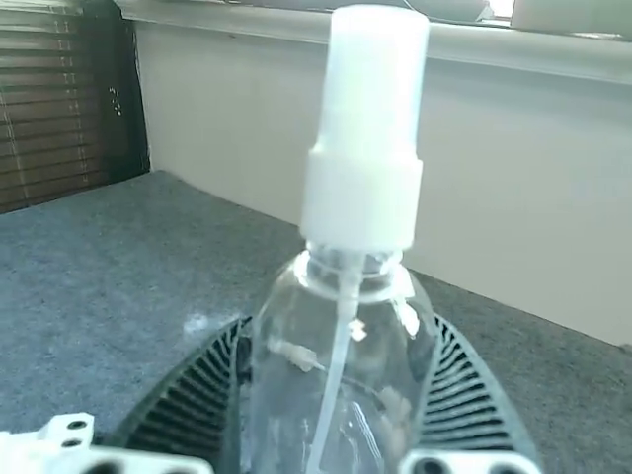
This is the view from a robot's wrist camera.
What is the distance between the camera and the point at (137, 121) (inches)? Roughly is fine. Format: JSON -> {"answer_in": 29}
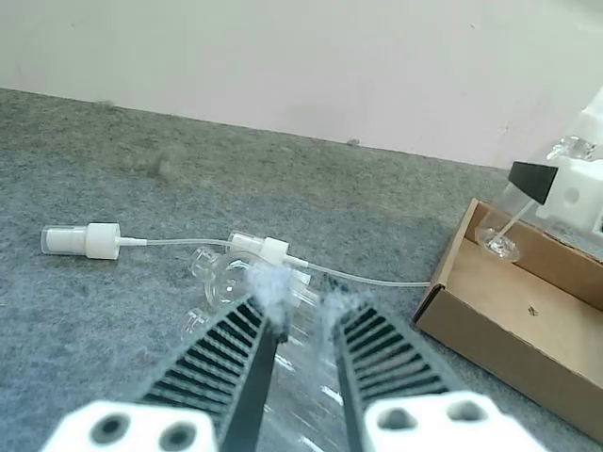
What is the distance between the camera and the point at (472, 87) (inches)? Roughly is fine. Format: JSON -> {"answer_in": 19}
